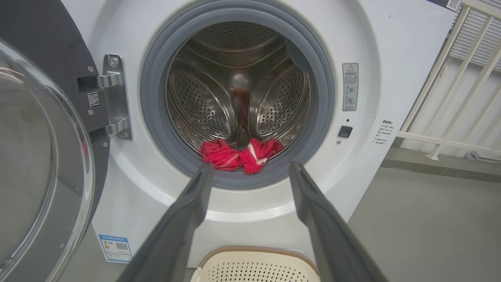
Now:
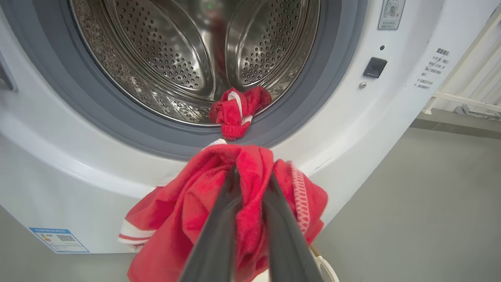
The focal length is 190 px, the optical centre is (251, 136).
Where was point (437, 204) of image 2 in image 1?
[445, 247]
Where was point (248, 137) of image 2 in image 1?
[263, 173]
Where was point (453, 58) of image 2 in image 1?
[397, 124]
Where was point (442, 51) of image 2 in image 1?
[386, 121]
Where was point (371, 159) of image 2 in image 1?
[355, 194]
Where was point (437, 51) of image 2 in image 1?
[383, 121]
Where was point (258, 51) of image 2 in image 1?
[272, 111]
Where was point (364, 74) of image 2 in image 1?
[339, 135]
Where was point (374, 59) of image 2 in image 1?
[344, 126]
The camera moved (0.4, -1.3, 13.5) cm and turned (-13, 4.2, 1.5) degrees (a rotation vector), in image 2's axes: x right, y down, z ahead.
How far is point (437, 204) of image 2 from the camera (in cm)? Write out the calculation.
Same point in image 1: (445, 247)
Lens distortion: too large to triangulate
Estimated depth: about 68.5 cm
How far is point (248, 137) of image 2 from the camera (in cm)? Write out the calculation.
Same point in image 1: (263, 173)
Lens distortion: small
With the camera's turn undone = (263, 173) rotated by (13, -4.2, -1.5) degrees = (249, 129)
Shift in y = 129 - 137 = -8 px, too small to triangulate
Estimated depth: about 26.9 cm
